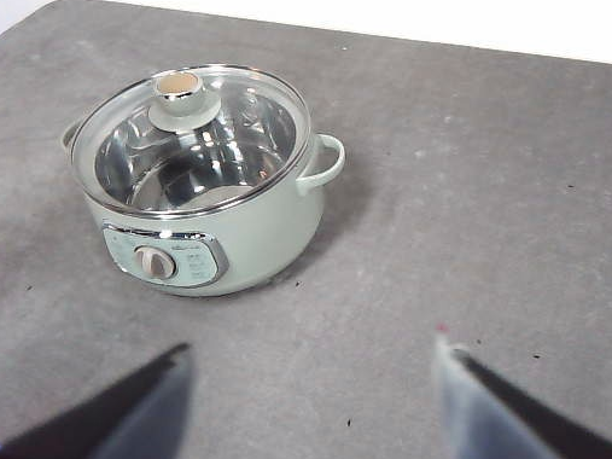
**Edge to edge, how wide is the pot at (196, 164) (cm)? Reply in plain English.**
The width of the pot at (196, 164) is 22.1 centimetres.

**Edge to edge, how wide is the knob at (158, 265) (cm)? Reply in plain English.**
The width of the knob at (158, 265) is 3.3 centimetres.

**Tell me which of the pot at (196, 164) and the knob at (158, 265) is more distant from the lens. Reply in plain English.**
Of the pot at (196, 164) and the knob at (158, 265), the one with the larger depth is the pot.

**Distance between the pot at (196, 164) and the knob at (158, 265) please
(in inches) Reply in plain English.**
The pot at (196, 164) and the knob at (158, 265) sit about 6.7 inches from each other.

